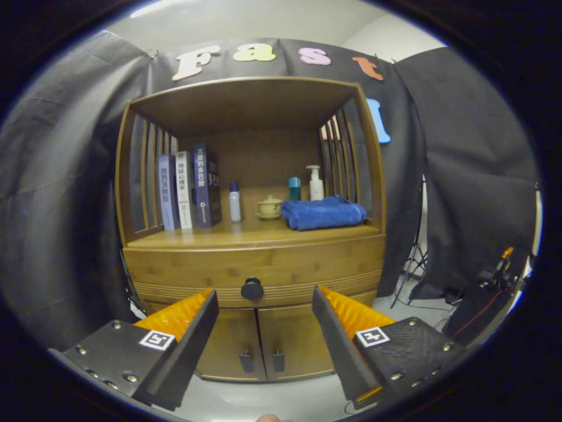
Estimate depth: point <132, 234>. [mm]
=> Maybe 325 millimeters.
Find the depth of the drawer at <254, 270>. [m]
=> That's 0.315 meters.
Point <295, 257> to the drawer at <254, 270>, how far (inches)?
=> Just about 3.0 inches.
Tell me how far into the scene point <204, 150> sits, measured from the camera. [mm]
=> Roughly 494 millimeters.
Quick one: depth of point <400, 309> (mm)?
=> It's about 896 millimeters away.
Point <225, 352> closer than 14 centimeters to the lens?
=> no
